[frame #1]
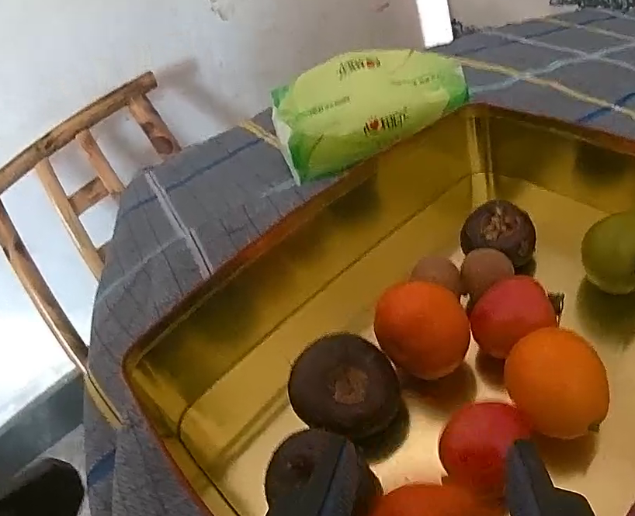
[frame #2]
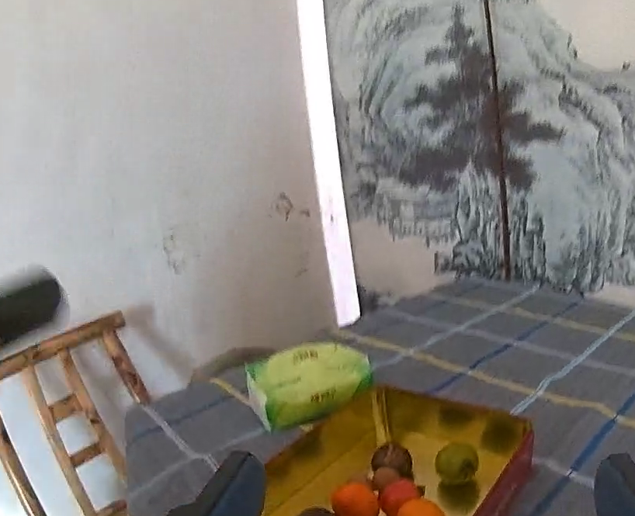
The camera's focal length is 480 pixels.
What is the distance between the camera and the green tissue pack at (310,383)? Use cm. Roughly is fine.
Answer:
~51 cm
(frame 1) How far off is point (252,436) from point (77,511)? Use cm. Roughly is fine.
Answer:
~10 cm
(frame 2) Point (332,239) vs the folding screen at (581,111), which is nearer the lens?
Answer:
the folding screen at (581,111)
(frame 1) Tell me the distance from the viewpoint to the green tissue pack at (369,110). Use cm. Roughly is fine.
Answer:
~31 cm
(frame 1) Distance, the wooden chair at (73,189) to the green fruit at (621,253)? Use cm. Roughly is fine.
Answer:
~90 cm
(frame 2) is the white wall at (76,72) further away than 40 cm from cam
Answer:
yes
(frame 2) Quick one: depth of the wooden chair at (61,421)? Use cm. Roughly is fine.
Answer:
~88 cm
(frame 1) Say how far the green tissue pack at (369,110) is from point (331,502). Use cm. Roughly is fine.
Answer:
~26 cm
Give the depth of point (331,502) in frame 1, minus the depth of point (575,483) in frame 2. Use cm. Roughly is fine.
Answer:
-24 cm
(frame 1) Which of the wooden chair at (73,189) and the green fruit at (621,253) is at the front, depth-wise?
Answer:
the green fruit
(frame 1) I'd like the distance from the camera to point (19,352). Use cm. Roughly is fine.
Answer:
~104 cm
